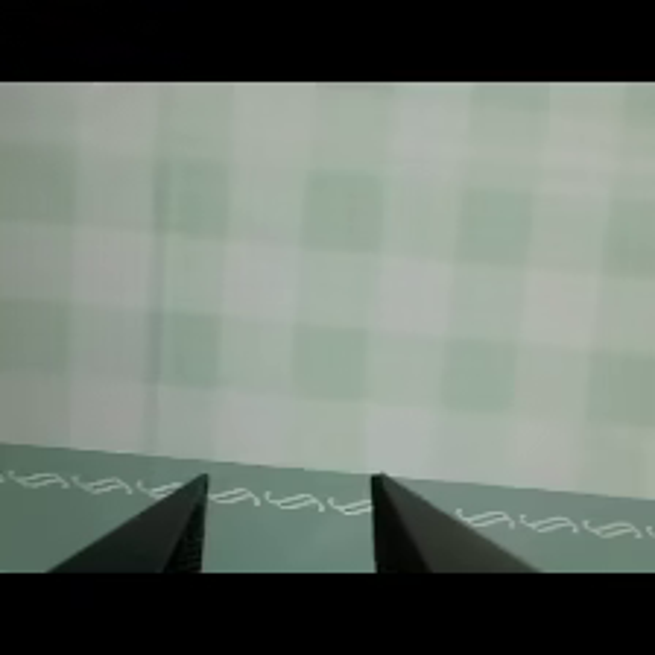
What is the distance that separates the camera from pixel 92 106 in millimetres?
338

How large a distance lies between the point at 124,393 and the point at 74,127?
5.47 inches

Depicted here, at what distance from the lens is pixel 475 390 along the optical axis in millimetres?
363

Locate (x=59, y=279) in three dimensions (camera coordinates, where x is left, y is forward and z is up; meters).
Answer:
(0.118, 0.353, 0.045)

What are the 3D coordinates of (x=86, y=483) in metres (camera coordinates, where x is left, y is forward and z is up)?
(0.108, 0.367, -0.065)

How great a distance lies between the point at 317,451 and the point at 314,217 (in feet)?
0.411

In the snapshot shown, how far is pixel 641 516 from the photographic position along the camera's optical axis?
0.370 meters

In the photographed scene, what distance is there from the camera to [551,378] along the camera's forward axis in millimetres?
363

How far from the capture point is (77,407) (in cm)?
36.2

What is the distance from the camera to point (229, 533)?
0.371 m

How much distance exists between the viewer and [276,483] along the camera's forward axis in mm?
368

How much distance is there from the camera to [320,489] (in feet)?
1.209

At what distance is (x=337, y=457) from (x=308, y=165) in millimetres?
156

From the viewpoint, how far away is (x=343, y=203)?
1.145 feet

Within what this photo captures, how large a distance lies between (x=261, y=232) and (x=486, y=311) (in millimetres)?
127

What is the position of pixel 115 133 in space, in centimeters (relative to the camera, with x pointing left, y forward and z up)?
(8.6, 34.1, 11.8)

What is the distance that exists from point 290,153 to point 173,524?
0.240 m
